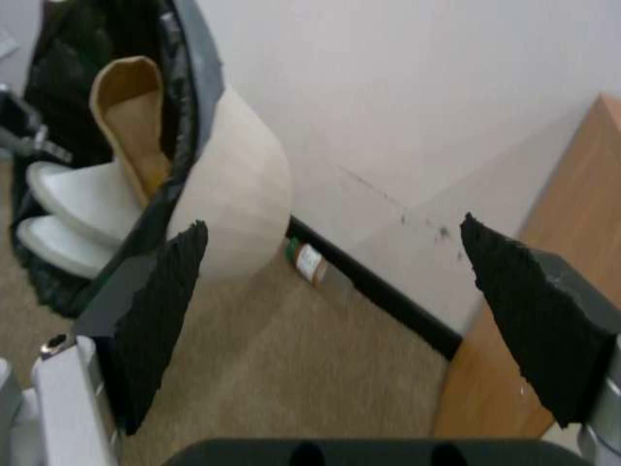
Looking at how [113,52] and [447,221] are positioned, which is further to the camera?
[447,221]

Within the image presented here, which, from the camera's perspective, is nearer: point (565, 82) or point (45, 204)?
point (45, 204)

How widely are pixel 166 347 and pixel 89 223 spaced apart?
0.310 metres

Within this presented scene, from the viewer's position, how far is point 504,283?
4.02 inches

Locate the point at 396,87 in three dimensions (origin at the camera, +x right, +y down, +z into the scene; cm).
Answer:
(14.6, -18.6, 54.3)

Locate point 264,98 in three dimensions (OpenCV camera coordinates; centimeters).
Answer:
(-10.5, -22.5, 70.8)

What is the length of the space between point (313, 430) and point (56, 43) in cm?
52.7

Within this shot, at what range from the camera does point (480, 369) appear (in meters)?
0.451

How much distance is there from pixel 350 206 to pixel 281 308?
0.225m

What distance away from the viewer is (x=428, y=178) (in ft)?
1.876

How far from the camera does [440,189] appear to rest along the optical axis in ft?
1.859

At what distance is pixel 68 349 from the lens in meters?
0.065

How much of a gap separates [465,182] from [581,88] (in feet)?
0.568

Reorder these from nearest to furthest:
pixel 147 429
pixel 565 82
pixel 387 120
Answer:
pixel 565 82, pixel 147 429, pixel 387 120

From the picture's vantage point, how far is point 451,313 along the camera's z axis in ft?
2.135

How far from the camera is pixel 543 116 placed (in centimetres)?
44.6

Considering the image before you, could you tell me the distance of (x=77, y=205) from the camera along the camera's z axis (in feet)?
1.085

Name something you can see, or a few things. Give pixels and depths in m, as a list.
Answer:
- black baseboard (388,298): 0.715 m
